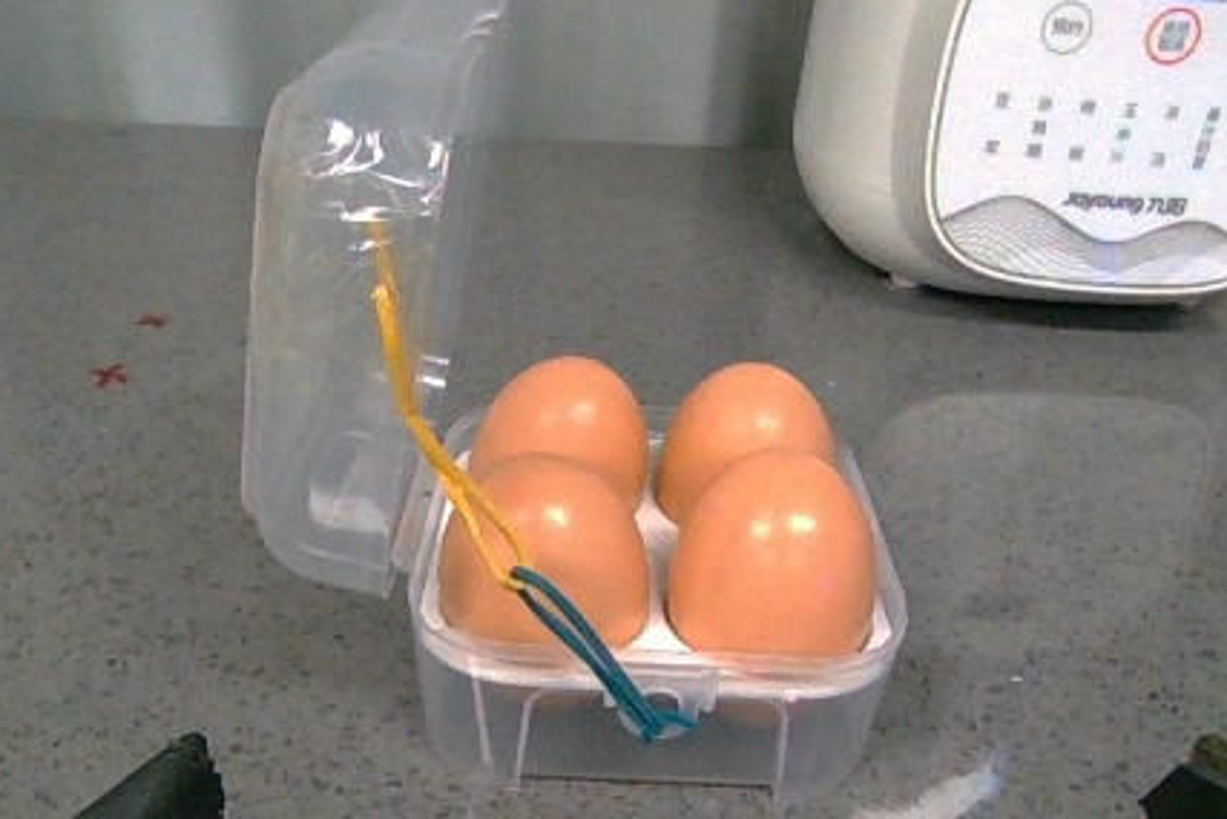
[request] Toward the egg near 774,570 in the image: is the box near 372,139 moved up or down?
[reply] down
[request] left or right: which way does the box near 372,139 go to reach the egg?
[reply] right
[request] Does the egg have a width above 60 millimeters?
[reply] nope
